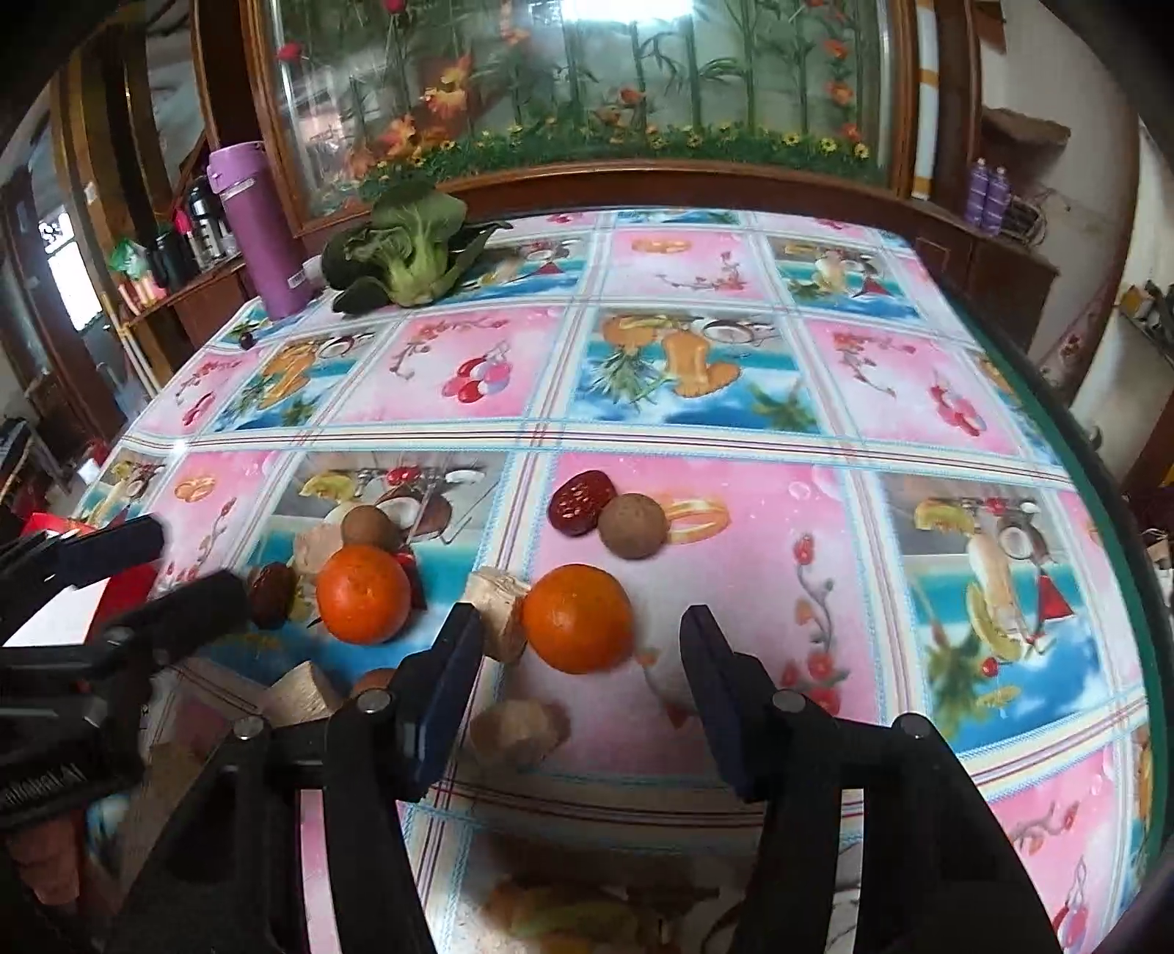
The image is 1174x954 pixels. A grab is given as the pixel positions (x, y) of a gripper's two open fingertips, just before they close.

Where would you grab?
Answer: [[519, 559], [673, 488]]

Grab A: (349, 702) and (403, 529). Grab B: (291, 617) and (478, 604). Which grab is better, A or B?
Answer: B

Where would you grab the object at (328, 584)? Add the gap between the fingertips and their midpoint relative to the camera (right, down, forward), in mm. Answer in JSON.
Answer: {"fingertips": [[301, 608], [468, 606]], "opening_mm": 71, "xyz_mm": [-73, 40, 145]}

